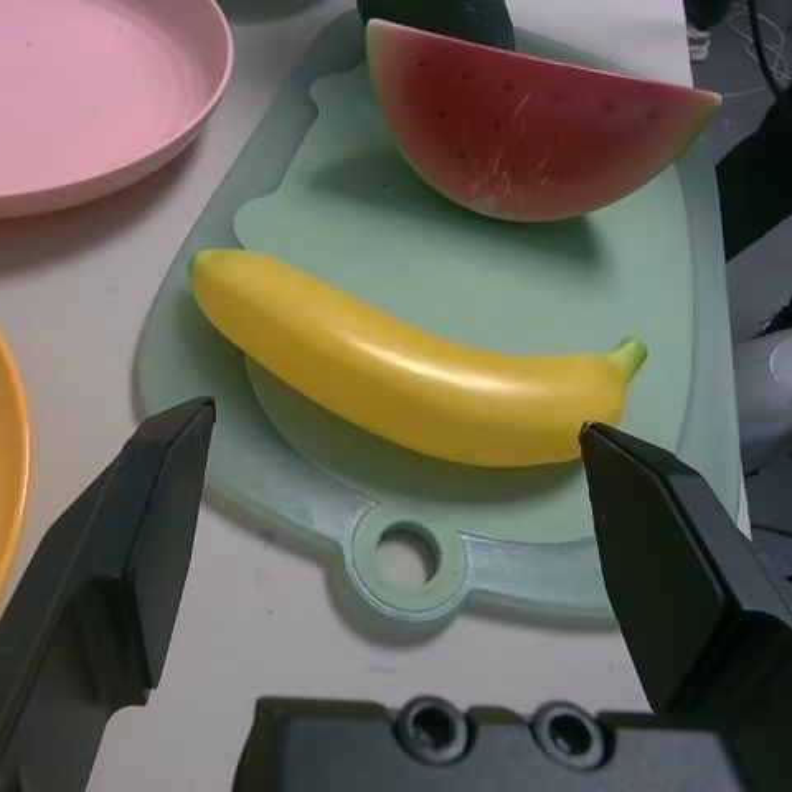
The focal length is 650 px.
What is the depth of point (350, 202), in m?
0.283
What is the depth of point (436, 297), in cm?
26.1
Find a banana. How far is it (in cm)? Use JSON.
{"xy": [410, 372], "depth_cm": 20.1}
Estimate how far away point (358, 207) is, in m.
0.282
